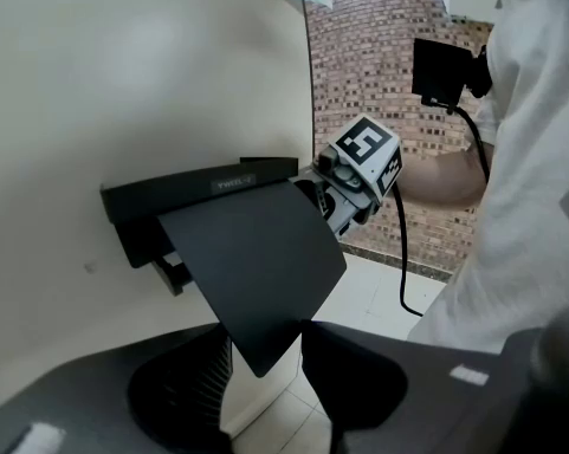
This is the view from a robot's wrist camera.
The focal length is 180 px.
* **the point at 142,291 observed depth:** 165 mm.
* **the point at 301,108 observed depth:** 331 mm.
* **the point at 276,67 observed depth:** 254 mm.
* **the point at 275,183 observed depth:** 142 mm.
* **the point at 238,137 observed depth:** 232 mm.
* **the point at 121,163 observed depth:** 126 mm.
